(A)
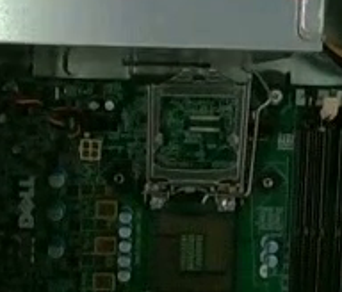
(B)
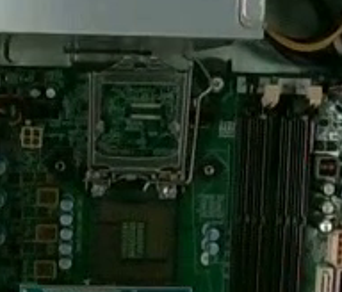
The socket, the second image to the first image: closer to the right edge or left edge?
right edge
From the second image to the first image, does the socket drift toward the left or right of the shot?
right
